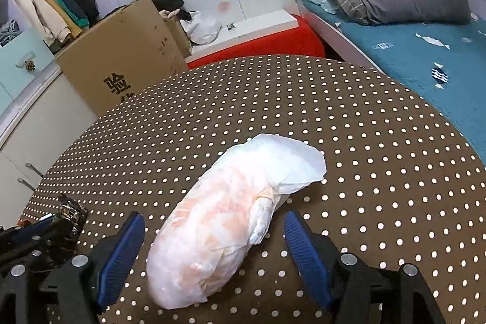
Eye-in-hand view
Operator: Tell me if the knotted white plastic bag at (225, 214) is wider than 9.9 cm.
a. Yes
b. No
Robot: b
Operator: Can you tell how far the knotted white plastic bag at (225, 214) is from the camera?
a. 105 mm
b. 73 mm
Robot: a
